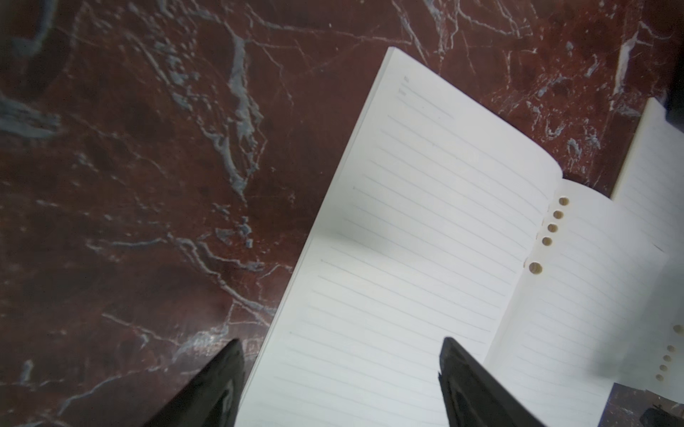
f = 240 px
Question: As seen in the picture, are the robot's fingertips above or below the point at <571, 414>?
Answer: above

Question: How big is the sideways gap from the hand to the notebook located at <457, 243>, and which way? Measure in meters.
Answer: 0.074 m right

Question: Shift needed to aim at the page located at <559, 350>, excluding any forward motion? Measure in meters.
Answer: 0.173 m right, 0.088 m down

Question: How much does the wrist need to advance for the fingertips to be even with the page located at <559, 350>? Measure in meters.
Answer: roughly 0.059 m

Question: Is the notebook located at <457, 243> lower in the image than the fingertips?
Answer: no

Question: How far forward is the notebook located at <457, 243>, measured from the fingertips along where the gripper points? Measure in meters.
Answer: roughly 0.065 m

